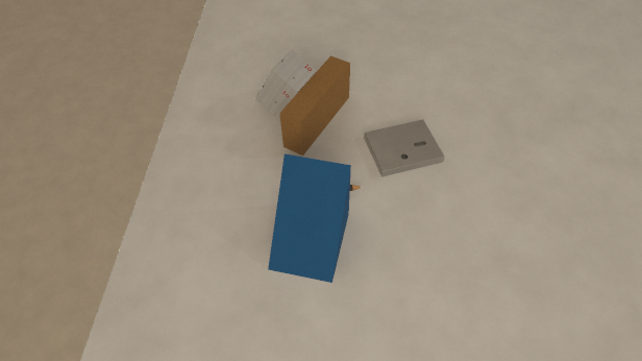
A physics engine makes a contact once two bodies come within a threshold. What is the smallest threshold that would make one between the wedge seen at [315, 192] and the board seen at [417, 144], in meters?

0.08

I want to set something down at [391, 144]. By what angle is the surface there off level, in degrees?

0

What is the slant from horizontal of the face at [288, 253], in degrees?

46

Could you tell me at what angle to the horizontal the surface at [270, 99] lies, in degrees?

90

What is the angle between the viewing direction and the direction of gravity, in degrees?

37

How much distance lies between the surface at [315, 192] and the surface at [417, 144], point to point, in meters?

0.20

